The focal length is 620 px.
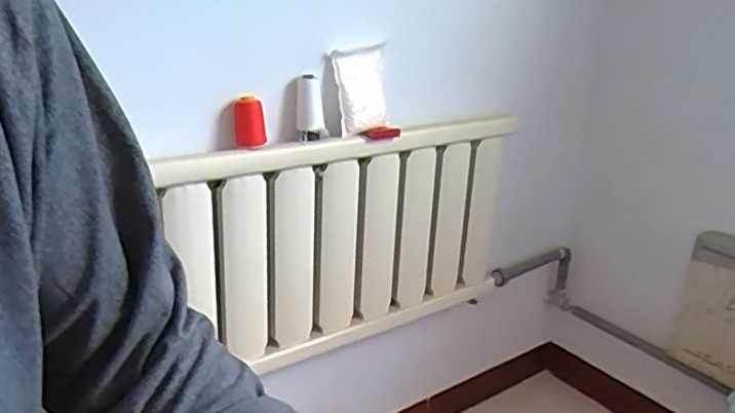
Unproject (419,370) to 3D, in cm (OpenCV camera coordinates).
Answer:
(15.7, 49.5, 187.2)

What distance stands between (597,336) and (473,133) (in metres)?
0.856

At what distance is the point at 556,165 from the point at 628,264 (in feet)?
1.174

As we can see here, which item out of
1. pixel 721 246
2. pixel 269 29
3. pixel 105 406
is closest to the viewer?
pixel 105 406

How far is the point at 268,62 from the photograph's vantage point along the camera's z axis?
1.300 metres

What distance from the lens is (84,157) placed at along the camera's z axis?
315 millimetres

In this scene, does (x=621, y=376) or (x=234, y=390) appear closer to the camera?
(x=234, y=390)

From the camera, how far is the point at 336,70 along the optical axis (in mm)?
1253

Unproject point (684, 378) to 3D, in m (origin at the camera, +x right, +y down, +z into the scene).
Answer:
(0.876, 0.476, 1.714)

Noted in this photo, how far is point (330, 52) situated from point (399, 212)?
43.9cm

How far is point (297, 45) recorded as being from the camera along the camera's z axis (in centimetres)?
125.3

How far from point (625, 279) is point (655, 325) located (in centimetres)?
14.7

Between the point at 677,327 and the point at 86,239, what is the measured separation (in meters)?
1.743

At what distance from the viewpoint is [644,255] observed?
1.747 metres

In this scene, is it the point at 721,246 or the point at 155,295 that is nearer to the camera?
the point at 155,295

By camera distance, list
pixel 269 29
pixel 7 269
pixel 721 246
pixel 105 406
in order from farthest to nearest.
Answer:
pixel 721 246 > pixel 269 29 > pixel 105 406 > pixel 7 269

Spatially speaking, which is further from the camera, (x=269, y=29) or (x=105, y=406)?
(x=269, y=29)

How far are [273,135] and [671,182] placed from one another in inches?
39.75

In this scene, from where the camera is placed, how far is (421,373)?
1.871 meters

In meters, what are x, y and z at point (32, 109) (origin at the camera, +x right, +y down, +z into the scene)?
(-0.138, -0.040, 0.255)

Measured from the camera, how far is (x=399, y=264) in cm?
154.8

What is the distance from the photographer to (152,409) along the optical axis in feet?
1.204

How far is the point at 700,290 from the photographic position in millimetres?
1635
